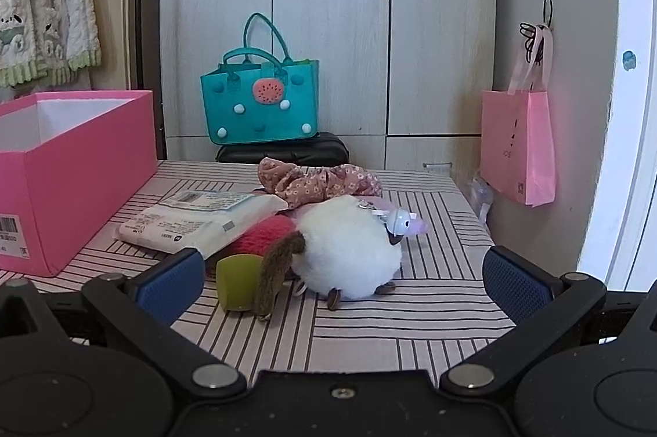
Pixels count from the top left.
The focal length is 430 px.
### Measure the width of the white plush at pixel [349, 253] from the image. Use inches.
2.8 in

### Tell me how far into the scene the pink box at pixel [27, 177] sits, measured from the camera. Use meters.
0.263 m

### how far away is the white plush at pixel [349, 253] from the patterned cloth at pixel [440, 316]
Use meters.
0.080 m

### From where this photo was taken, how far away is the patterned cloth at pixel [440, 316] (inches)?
11.3 in

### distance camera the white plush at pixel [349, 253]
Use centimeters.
28.7 cm

